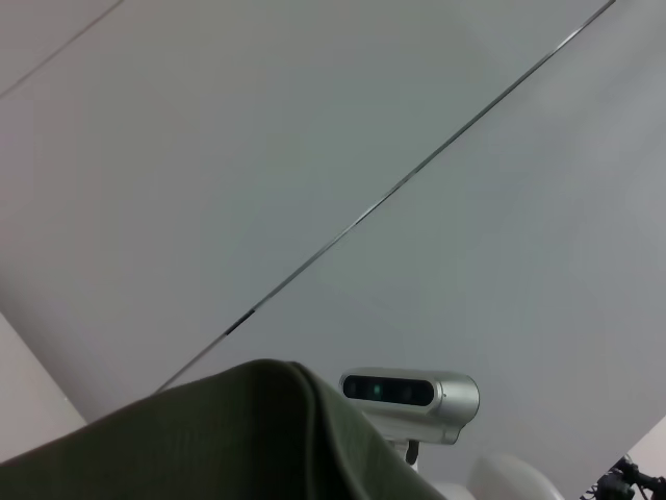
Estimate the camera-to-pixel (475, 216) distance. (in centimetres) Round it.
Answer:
73 cm
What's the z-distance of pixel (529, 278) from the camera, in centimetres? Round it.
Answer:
72 cm
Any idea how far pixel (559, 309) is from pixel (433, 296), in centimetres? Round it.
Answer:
14 cm
